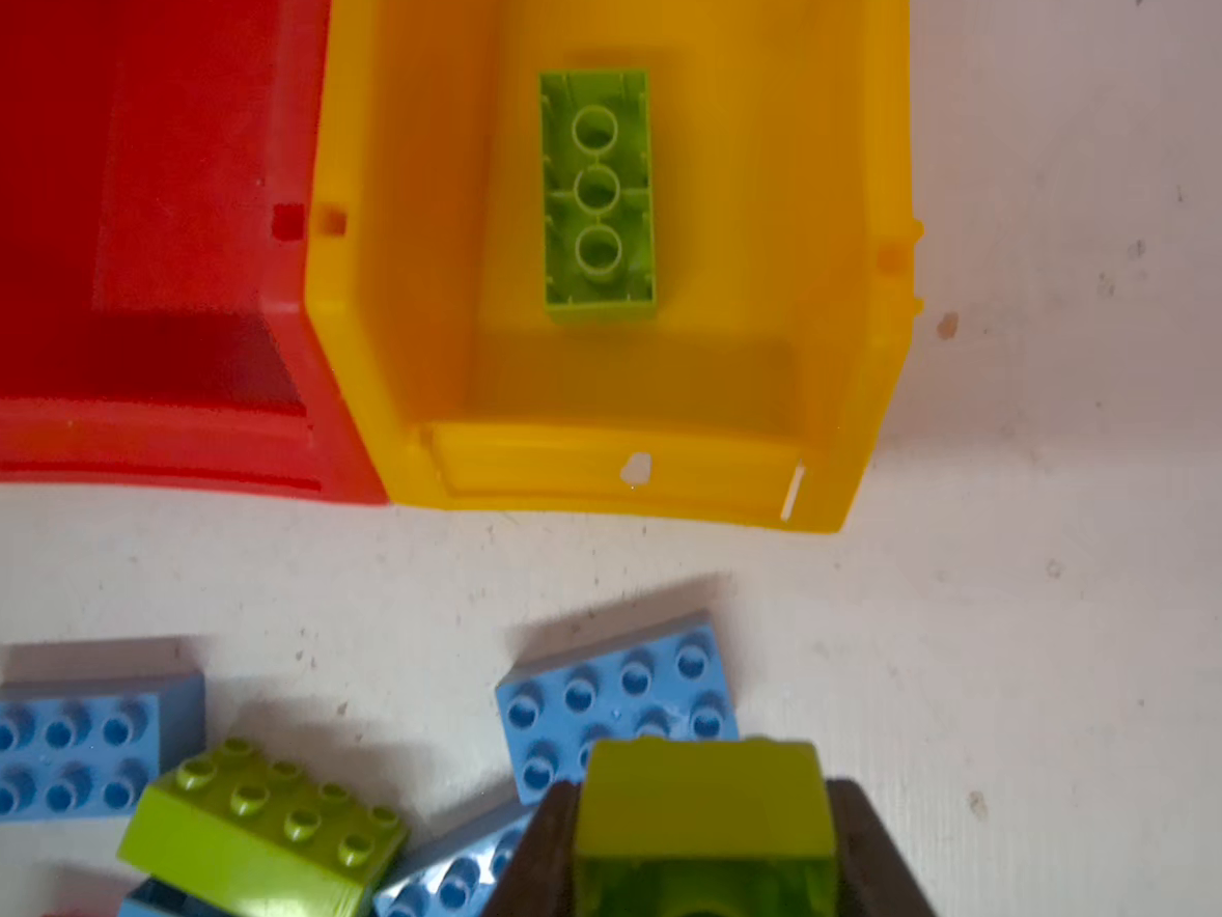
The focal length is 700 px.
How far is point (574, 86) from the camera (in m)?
0.196
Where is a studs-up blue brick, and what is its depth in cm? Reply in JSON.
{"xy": [40, 751], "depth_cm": 19.9}
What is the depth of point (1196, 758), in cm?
21.2
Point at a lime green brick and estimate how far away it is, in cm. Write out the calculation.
Location: (704, 868)
Edges: (575, 892), (836, 892)
Span in the image = 836 - 575 = 261 px
True span: about 2.9 cm
Depth = focal length * true span / span in the image = 700 * 2.9 / 261 = 7.8 cm
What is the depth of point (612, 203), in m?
0.194
